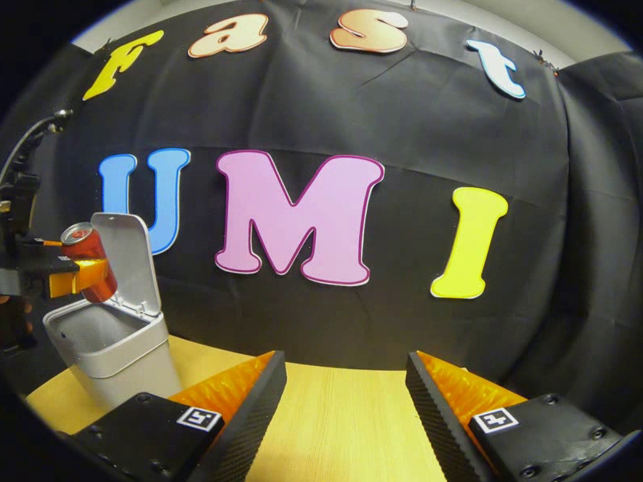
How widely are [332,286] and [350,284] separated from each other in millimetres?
39

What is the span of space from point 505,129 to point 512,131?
0.081 feet

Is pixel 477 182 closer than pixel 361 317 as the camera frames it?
Yes

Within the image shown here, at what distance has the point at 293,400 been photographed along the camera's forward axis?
0.48 m

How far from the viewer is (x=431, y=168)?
18.03 inches

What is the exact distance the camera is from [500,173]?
0.45m

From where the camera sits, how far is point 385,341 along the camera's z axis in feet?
1.86

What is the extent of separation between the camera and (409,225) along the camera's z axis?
484mm

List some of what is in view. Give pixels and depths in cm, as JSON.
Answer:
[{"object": "desktop", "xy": [336, 439], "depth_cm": 35.5}]

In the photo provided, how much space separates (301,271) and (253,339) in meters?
0.27

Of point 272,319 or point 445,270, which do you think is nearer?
point 445,270

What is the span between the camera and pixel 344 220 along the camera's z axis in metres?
0.49

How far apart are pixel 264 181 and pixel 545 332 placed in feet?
2.82

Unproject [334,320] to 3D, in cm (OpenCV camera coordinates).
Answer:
(2.9, 20.6, 55.6)

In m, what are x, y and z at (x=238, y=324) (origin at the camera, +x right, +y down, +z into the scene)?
(-0.213, 0.234, 0.585)

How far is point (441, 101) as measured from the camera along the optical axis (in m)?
0.43

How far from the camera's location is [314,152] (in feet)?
1.52

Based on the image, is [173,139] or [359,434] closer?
[359,434]
